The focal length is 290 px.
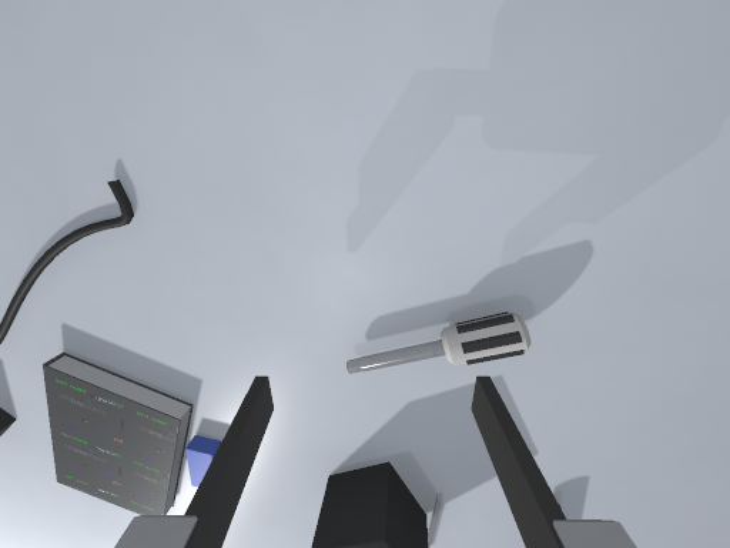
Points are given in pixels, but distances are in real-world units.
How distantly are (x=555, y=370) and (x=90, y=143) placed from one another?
0.315 meters

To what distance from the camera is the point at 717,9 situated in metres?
0.113

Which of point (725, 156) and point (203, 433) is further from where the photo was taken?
point (203, 433)

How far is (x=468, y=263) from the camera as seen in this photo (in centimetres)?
16.5

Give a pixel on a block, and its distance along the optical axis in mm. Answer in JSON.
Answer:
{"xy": [200, 457], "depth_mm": 250}

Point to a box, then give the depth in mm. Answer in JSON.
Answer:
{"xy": [369, 511], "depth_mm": 211}

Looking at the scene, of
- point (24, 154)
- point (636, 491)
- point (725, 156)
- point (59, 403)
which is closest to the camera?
point (725, 156)

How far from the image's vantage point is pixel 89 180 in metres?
0.178

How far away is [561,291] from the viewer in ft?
0.540

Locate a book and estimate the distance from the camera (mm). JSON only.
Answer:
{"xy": [114, 435], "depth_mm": 251}

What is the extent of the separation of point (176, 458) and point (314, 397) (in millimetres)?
158

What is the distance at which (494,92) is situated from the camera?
0.133m

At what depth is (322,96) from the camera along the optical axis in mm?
143

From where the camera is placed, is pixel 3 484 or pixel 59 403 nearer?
pixel 59 403

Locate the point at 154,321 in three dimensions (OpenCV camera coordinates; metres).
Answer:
(-0.157, 0.036, 0.215)

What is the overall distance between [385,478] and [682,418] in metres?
0.204

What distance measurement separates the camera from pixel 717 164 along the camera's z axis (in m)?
0.132

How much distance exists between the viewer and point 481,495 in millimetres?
240

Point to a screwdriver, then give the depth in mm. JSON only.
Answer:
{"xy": [459, 344], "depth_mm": 162}

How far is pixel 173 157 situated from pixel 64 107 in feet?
0.214

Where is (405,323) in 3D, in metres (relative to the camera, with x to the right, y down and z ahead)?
(0.026, 0.032, 0.186)
